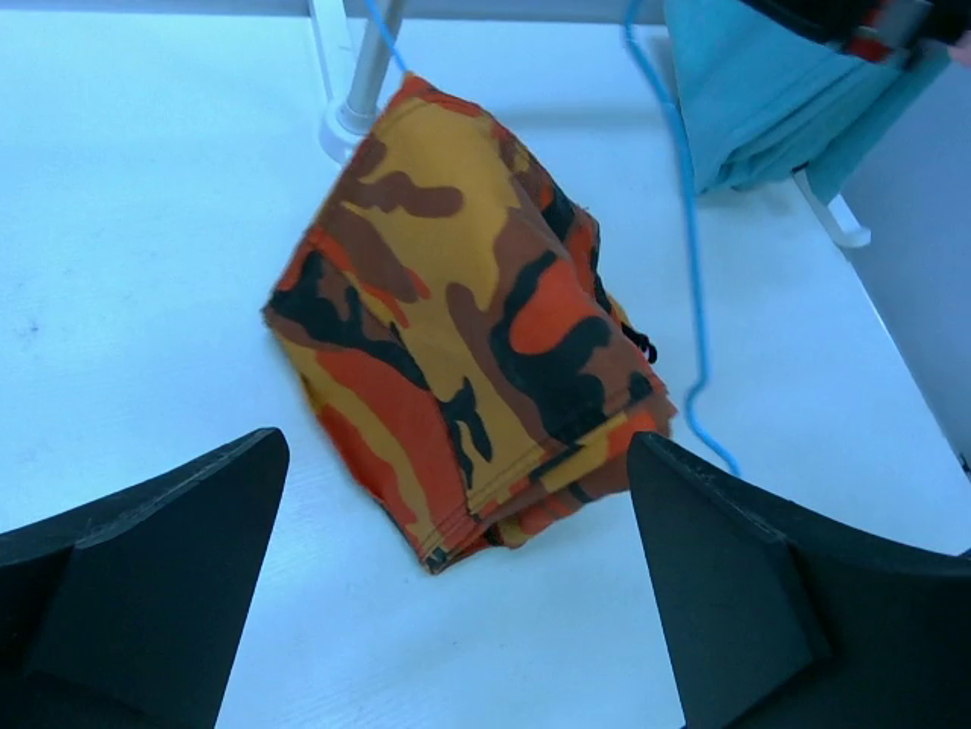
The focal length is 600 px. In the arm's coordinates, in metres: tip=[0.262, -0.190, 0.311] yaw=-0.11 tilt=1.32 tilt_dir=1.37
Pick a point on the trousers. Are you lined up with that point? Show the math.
Trousers: pixel (455, 304)
Where the gripper would land if lowered straight down: (328, 565)
Error right in the image ≈ 0.031 m
Error up in the image ≈ 0.108 m
Image right, in the arm's axes = (cos(yaw), sin(yaw)) = (cos(-0.11), sin(-0.11)) = (0.994, -0.110)
Image up, in the arm's axes = (-sin(yaw), cos(yaw)) = (0.110, 0.994)
Move = error right × image right + error up × image up = 0.031 × (0.994, -0.110) + 0.108 × (0.110, 0.994) = (0.043, 0.104) m
Goal = tip + move = (0.262, -0.190) + (0.043, 0.104) = (0.305, -0.086) m
Length of the move = √(0.043² + 0.104²) = 0.113 m
Lined up (within 0.02 m)? 0.113 ≥ 0.02, so no
